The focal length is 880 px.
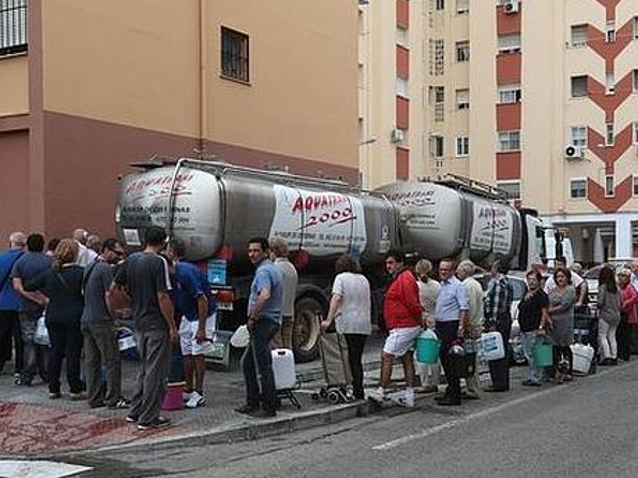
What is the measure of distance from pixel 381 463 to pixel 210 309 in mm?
3429

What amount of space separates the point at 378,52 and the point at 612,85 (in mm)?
15533

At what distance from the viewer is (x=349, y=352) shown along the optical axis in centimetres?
983

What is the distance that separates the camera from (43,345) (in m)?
10.3

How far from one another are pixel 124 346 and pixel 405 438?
350cm

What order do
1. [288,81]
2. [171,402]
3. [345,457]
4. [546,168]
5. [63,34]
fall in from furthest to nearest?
[546,168], [288,81], [63,34], [171,402], [345,457]

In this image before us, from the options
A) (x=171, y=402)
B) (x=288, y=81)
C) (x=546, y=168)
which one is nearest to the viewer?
(x=171, y=402)

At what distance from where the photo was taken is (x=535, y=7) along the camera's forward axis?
45.4 m

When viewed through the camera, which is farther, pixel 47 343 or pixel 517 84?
pixel 517 84

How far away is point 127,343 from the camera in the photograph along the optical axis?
1007 centimetres

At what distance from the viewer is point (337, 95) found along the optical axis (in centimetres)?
2056

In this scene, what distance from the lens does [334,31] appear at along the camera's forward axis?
2034 cm

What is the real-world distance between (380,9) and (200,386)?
91.0 feet

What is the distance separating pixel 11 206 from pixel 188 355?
5093mm

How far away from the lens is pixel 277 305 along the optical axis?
29.5 ft

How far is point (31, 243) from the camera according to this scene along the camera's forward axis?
1030 centimetres

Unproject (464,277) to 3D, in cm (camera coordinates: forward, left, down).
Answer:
(1099, -182, 48)

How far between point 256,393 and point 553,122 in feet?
128

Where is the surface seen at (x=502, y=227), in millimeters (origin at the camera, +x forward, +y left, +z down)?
(18719, -3902, -251)

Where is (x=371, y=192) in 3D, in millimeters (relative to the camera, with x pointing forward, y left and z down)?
(15918, -955, -842)

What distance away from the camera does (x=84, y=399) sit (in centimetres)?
957

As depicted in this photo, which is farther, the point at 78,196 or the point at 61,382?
the point at 78,196

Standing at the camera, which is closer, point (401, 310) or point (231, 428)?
point (231, 428)
